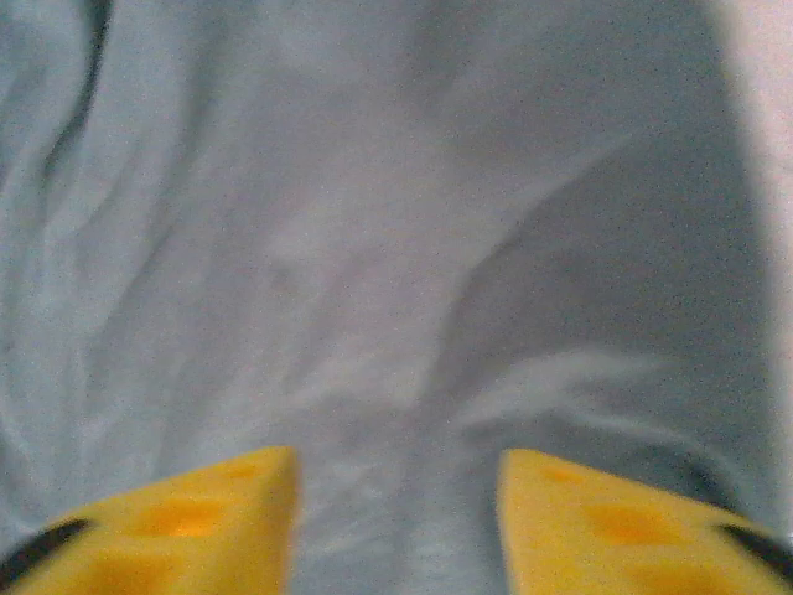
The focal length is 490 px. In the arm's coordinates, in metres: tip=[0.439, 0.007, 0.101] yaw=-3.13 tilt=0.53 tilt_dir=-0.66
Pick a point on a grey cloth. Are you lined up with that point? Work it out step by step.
Grey cloth: pixel (372, 248)
Spot straight below the gripper: (500, 361)
Gap right in the picture ≈ -0.050 m
Gap up in the picture ≈ 0.039 m
Picture right, in the arm's axes = (cos(yaw), sin(yaw)) = (cos(-3.13), sin(-3.13)) = (-1.000, -0.012)
Picture up, in the arm's axes = (-sin(yaw), cos(yaw)) = (0.012, -1.000)
Move = gap right × picture right + gap up × picture up = -0.050 × (-1.000, -0.012) + 0.039 × (0.012, -1.000) = (0.050, -0.038) m
New position = tip + move = (0.439, 0.007) + (0.050, -0.038) = (0.489, -0.031) m
Length of the move = √(0.050² + (-0.038)²) = 0.063 m
Lined up (within 0.02 m)? 0.063 ≥ 0.02, so no
